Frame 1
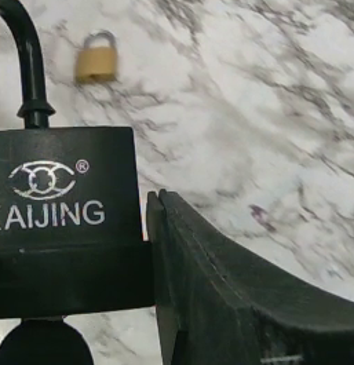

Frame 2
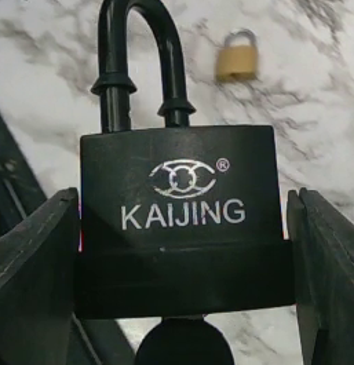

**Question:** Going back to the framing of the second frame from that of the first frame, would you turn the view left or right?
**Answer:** left

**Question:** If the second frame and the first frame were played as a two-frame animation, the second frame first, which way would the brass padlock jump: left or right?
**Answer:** left

